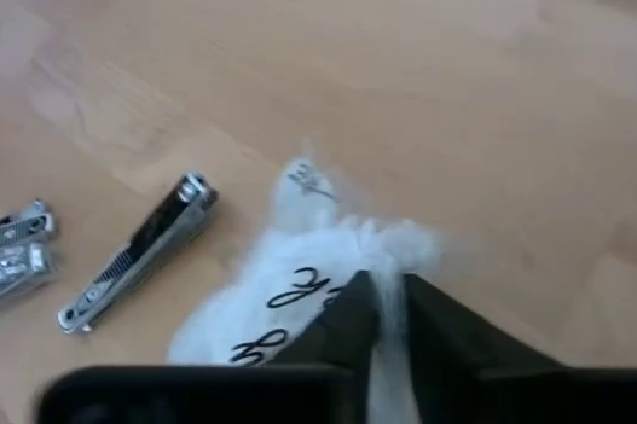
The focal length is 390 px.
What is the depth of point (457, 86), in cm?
16.9
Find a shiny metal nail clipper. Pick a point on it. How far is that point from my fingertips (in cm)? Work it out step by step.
Where the fingertips would meet: pixel (383, 285), depth ~ 10.9 cm
Shiny metal nail clipper: pixel (175, 222), depth ~ 15.2 cm
Ahead = object depth - fingertip depth = 15.2 - 10.9 = 4.3 cm
Right of the fingertips ~ -7.7 cm
Down from the fingertips ~ -1.7 cm
Straight-line distance = sqrt(ahead**2 + right**2 + down**2) = sqrt(4.3**2 + (-7.7)**2 + (-1.7)**2) = 9.0 cm
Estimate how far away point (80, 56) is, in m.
0.235
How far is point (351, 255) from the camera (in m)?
0.125
